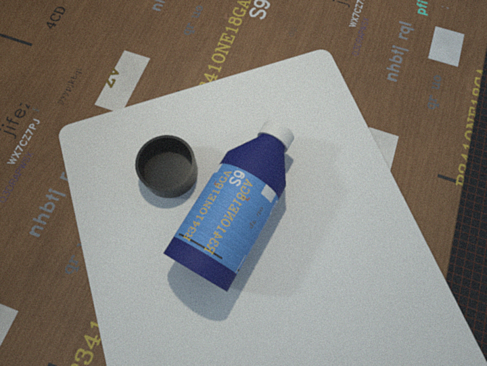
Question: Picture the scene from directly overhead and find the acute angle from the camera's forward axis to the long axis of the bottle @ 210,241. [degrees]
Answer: 29°

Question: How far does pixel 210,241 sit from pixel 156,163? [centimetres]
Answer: 11 cm

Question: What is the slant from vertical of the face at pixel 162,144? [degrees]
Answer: 1°

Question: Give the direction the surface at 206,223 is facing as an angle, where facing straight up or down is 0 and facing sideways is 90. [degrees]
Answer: 14°

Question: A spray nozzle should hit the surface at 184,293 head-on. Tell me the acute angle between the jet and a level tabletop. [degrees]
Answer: 90°

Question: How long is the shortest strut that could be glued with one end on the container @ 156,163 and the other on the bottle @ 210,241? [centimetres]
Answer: 2 cm

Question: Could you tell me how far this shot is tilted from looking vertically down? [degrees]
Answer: 18°

